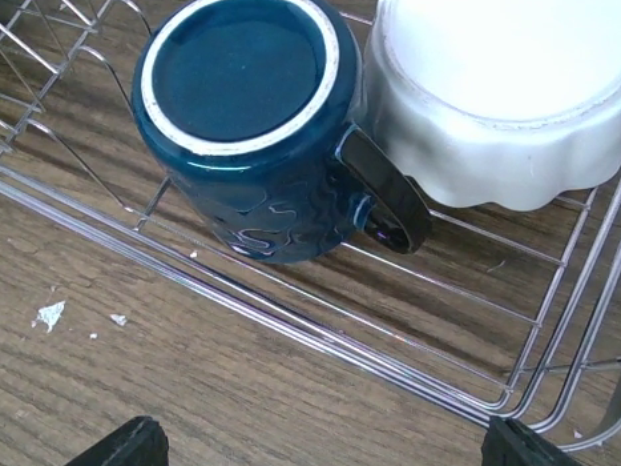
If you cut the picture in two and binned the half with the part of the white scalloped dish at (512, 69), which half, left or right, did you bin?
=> Right
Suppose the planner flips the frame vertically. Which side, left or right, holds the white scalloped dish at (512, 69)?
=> Right
